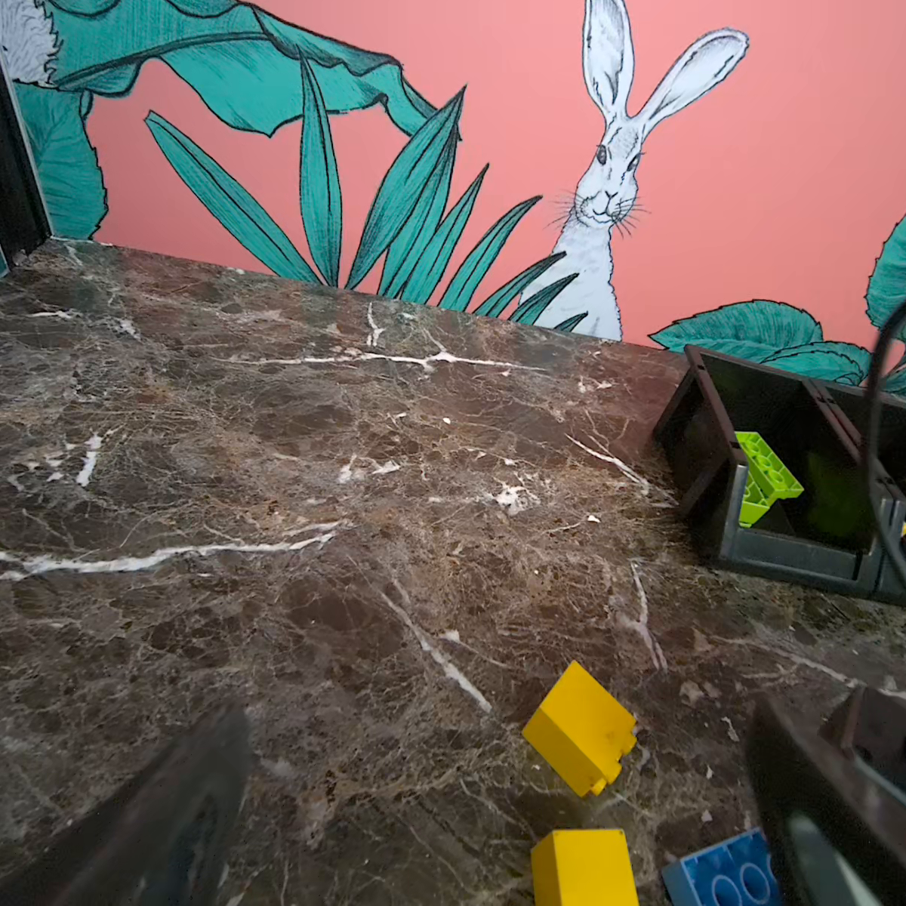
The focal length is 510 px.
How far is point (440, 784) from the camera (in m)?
0.235
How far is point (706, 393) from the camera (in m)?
0.390
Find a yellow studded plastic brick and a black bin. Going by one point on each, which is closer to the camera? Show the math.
Yellow studded plastic brick: pixel (578, 731), depth ≈ 23.6 cm
Black bin: pixel (780, 404), depth ≈ 46.0 cm
Comparison: 23.6 < 46.0
Closer: yellow studded plastic brick
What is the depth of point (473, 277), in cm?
56.2
